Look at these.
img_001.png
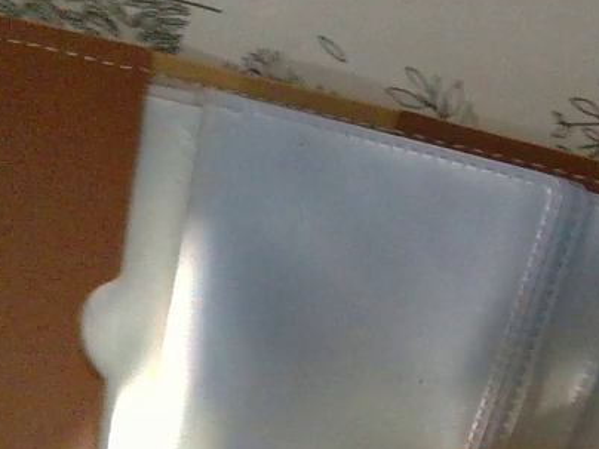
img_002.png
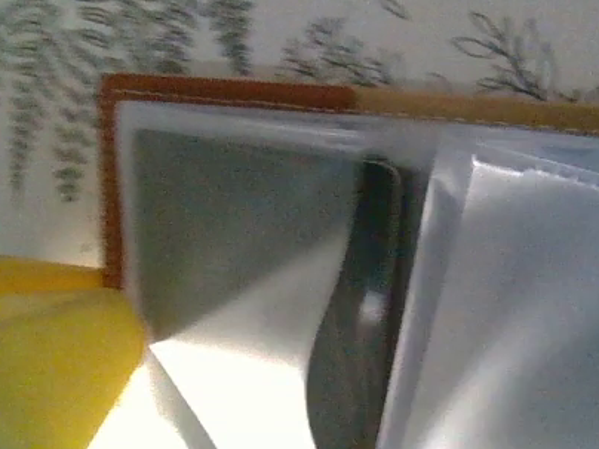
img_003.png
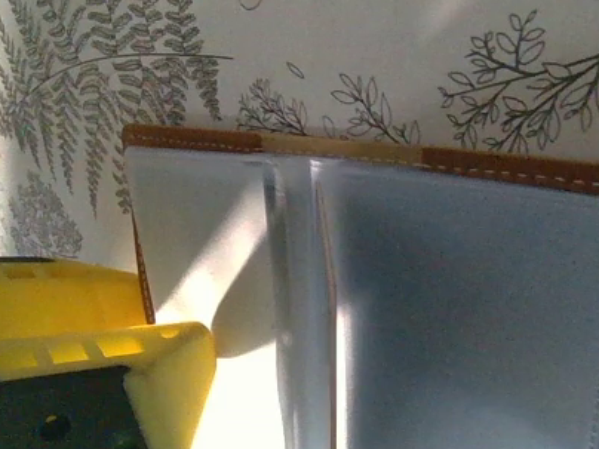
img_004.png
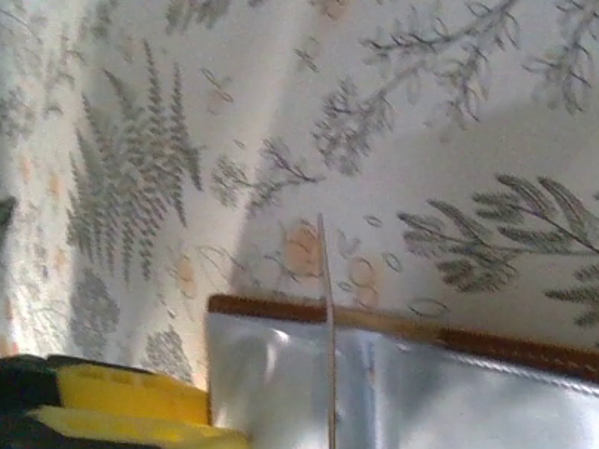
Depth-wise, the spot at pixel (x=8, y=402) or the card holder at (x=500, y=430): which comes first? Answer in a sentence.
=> Comparing the spot at pixel (x=8, y=402) with the card holder at (x=500, y=430), the nearer to the camera is the card holder at (x=500, y=430).
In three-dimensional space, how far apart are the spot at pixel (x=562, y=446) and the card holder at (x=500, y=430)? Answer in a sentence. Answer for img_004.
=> The distance separating the spot at pixel (x=562, y=446) and the card holder at (x=500, y=430) is roughly 1.4 cm.
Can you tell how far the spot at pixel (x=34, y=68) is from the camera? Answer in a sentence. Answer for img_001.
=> The distance from the camera to the spot at pixel (x=34, y=68) comes out to 10.1 cm.
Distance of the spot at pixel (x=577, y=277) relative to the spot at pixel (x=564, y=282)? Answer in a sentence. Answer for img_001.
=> A string stretched from the spot at pixel (x=564, y=282) to the spot at pixel (x=577, y=277) would measure 0.2 cm.
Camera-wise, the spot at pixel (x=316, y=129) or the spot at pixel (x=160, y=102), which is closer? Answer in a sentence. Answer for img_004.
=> Between the spot at pixel (x=160, y=102) and the spot at pixel (x=316, y=129), the nearer to the camera turns out to be the spot at pixel (x=316, y=129).
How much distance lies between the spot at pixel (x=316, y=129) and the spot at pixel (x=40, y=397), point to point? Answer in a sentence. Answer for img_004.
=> The Euclidean distance from the spot at pixel (x=316, y=129) to the spot at pixel (x=40, y=397) measures 13.0 cm.
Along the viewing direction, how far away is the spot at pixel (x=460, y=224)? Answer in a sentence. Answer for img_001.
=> The camera depth at the spot at pixel (x=460, y=224) is 8.4 cm.
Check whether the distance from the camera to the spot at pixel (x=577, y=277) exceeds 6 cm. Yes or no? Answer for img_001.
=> Yes.
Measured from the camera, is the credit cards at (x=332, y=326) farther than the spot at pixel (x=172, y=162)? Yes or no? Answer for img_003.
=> No.
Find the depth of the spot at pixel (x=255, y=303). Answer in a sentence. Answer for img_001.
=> Looking through the camera, the spot at pixel (x=255, y=303) is about 9.5 cm away.
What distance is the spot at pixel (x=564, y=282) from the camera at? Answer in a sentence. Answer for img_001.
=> The distance between the lens and the spot at pixel (x=564, y=282) is 8.1 cm.
